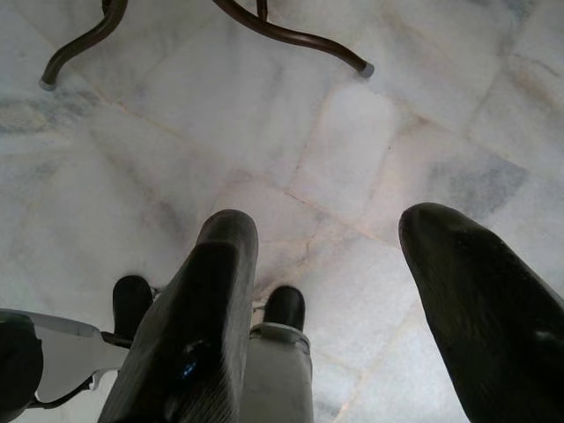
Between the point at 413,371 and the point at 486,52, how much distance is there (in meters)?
0.613

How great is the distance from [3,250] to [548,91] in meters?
1.061

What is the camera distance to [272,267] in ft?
2.118

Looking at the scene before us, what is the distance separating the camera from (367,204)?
0.653 meters

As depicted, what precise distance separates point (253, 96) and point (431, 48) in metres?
0.357

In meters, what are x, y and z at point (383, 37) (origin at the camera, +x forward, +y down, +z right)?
(0.694, -0.335, 0.195)

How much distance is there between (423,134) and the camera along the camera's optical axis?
26.32 inches

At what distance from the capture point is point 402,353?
0.628m

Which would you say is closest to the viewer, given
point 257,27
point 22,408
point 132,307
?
point 22,408

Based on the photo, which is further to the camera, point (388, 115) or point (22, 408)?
point (388, 115)

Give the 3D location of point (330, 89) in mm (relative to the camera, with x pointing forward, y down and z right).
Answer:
(680, -228, 90)

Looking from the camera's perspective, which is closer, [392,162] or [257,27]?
[257,27]

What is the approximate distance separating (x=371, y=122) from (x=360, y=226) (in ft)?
0.640

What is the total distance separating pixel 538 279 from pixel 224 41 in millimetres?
731

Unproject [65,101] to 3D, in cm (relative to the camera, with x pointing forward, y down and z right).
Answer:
(68.4, -20.7, -41.9)

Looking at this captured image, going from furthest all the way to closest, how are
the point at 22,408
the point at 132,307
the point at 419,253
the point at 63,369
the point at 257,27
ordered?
1. the point at 132,307
2. the point at 257,27
3. the point at 63,369
4. the point at 22,408
5. the point at 419,253

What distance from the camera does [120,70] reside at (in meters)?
0.689

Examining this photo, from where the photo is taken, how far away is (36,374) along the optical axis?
1.073 ft

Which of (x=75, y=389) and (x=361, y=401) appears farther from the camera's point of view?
(x=361, y=401)

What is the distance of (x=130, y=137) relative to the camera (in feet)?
2.207

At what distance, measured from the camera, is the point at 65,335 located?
0.376 m

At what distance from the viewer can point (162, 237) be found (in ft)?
2.138

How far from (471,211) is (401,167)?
15.0 centimetres
